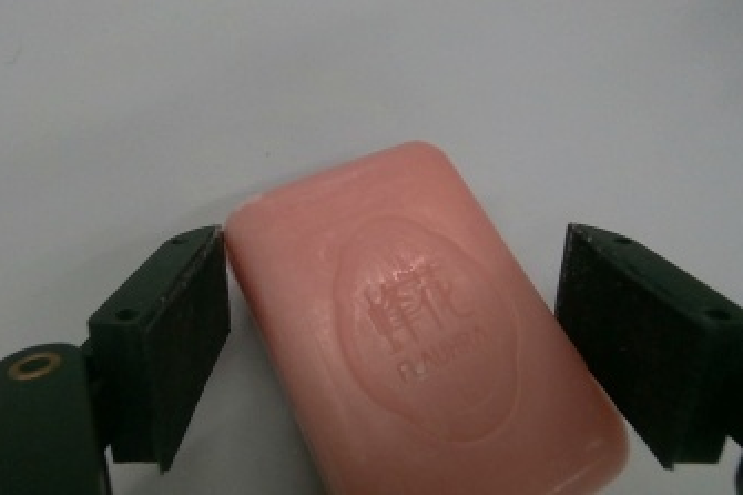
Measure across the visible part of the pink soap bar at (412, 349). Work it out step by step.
Actual size: about 4.9 cm
Opposite edges: (292, 401), (537, 296)
Size in the image = sqrt((537 - 292)^2 + (401 - 296)^2) = 267 px
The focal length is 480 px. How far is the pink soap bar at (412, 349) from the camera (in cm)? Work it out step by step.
Distance = focal length * actual size / size in the image = 480 * 4.9 / 267 = 8.8 cm
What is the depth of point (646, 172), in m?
0.14
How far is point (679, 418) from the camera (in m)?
0.07
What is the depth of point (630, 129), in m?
0.15
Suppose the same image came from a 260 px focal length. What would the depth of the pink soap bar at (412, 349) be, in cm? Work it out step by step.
Distance = focal length * actual size / size in the image = 260 * 4.9 / 267 = 4.8 cm
